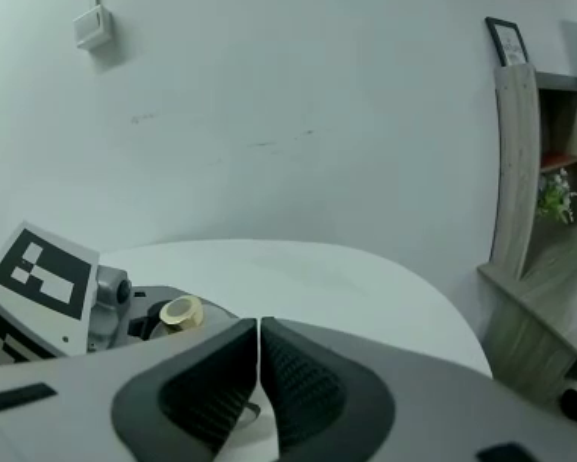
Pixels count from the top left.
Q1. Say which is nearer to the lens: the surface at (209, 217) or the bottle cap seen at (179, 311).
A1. the bottle cap seen at (179, 311)

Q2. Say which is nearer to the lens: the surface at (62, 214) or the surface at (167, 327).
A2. the surface at (167, 327)

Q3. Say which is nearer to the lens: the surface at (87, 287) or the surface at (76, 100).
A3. the surface at (87, 287)

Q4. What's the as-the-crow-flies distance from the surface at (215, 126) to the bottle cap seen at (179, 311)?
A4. 17.2 inches

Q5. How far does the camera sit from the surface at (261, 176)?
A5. 20.3 inches

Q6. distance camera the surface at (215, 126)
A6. 18.2 inches

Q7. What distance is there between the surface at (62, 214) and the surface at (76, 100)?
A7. 13.7 inches

